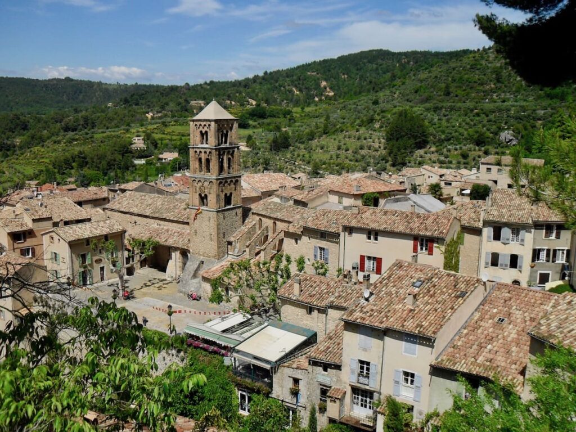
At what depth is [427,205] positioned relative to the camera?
1767 inches

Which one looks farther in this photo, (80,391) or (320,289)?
(320,289)

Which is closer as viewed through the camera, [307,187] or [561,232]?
[561,232]

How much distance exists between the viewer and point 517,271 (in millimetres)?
33969

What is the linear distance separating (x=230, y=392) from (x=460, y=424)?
51.9 feet

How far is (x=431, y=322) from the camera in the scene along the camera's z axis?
21.4 metres

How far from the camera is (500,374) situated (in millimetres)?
19172

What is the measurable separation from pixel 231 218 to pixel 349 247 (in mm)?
12842

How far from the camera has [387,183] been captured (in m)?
54.6

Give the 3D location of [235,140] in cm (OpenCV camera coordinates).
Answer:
(-437, -625, 4394)

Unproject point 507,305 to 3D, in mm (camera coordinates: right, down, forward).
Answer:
(9435, 3864, 22750)

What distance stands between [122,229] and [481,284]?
3191 centimetres

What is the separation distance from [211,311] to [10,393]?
30.0 metres

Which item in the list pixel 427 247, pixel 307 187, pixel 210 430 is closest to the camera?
pixel 210 430

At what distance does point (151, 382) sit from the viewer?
9.48 metres

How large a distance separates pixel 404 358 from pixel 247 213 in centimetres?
2663

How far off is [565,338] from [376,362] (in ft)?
26.3

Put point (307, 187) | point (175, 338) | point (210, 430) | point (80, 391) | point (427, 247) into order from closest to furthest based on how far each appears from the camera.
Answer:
point (80, 391) → point (175, 338) → point (210, 430) → point (427, 247) → point (307, 187)

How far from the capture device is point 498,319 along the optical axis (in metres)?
22.2

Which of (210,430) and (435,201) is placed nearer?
(210,430)

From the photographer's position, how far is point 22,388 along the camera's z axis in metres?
7.89

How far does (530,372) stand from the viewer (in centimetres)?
1783

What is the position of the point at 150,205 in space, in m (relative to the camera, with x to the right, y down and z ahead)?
(-13.54, -1.08, 52.00)
